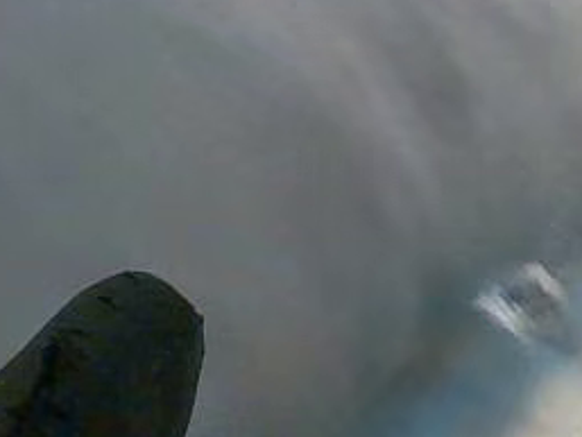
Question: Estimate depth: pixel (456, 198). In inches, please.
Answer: 7.7 inches.

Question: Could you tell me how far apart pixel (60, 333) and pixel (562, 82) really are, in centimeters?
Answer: 16.2 centimeters.

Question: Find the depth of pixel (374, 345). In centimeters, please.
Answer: 18.3 centimeters.

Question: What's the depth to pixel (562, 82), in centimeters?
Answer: 21.5 centimeters.

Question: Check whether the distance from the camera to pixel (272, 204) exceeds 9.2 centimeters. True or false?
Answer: True.

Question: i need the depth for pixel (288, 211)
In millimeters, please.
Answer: 171 millimeters.

